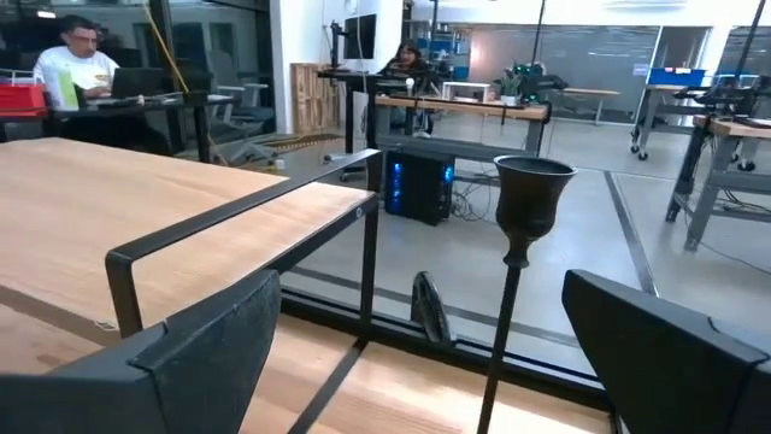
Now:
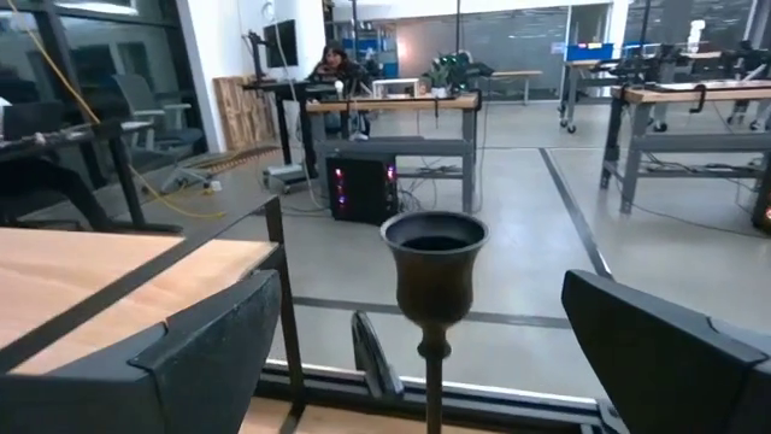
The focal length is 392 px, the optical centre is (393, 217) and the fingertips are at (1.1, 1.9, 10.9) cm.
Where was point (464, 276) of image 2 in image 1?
[554, 194]
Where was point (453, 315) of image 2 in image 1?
[537, 229]
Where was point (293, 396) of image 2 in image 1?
[360, 329]
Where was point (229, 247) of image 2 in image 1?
[330, 189]
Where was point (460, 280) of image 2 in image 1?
[551, 196]
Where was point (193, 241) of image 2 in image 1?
[296, 181]
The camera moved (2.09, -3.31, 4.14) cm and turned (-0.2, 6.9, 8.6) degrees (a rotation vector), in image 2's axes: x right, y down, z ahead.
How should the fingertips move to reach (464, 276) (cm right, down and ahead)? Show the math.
In image 1: (554, 194)
Lens distortion: small
Corrected for the turn = (554, 194) rotated by (0.2, -6.9, -8.6) degrees = (496, 174)
Disparity in y = 174 - 276 = -102 px
Pixels from centre = 174 - 217 = -43 px
Depth = (focal length * move down - pixels from centre * move ahead) / disparity = (392 * (-3.31) - (-43) * 4.14) / (-102) = (-1297.52 - (-178.02)) / (-102) = -1119.5 / (-102) = 11.0 cm
Right of the camera = (x - centre x) * depth / focal length = (464 - 393) * 11.0 / 392 = 2.0 cm
Down from the camera = (y - centre y) * depth / focal length = (276 - 217) * 11.0 / 392 = 1.7 cm
From the fingertips = (right, down, depth) - fingertips = (2.0, 1.7, 11.0) - (1.1, 1.9, 10.9) = (0.9, -0.2, 0.1) cm
Would closing now pinch that exact spot? yes
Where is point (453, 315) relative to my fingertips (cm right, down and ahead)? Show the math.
In image 1: (537, 229)
Lens distortion: small
Corrected for the turn = (537, 229) rotated by (0.2, -6.9, -8.6) degrees = (486, 210)
Disparity in y = 210 - 315 = -105 px
Pixels from centre = 210 - 217 = -7 px
Depth = (focal length * move down - pixels from centre * move ahead) / disparity = (392 * (-3.31) - (-7) * 4.14) / (-105) = (-1297.52 - (-28.98)) / (-105) = -1268.54 / (-105) = 12.1 cm
Right of the camera = (x - centre x) * depth / focal length = (453 - 393) * 12.1 / 392 = 1.9 cm
Down from the camera = (y - centre y) * depth / focal length = (315 - 217) * 12.1 / 392 = 3.0 cm
From the fingertips = (right, down, depth) - fingertips = (1.9, 3.0, 12.1) - (1.1, 1.9, 10.9) = (0.8, 1.1, 1.2) cm
Would closing now pinch that exact spot? maybe
